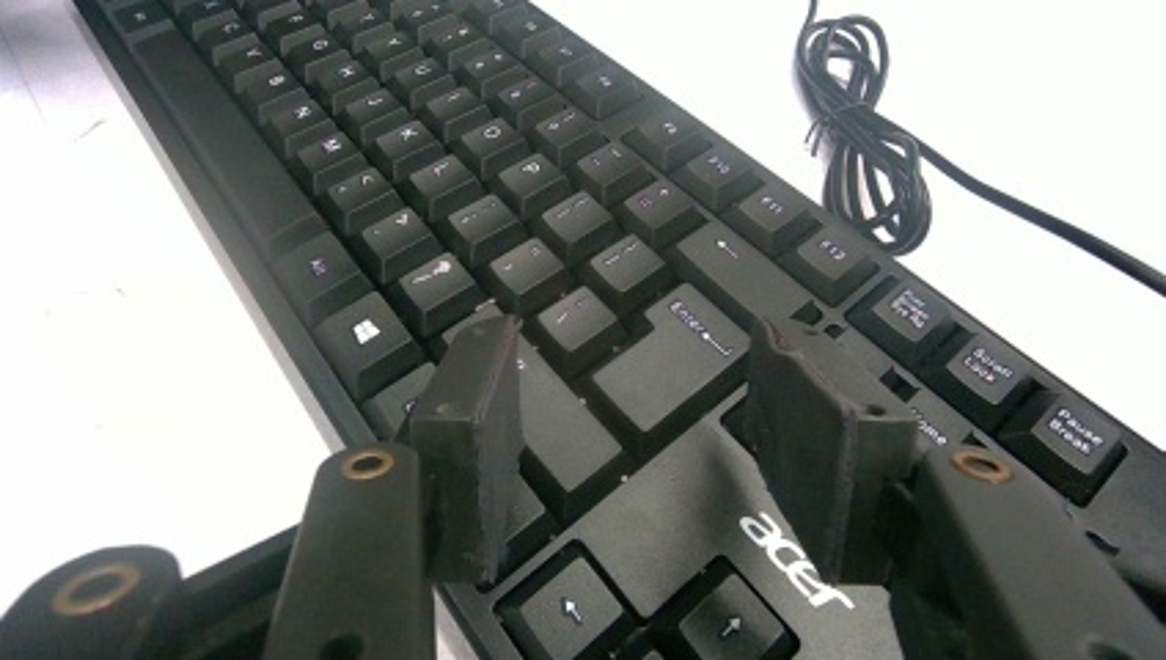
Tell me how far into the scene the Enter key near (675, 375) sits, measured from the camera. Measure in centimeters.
12.5 centimeters

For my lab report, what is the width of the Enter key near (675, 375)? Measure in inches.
0.8 inches

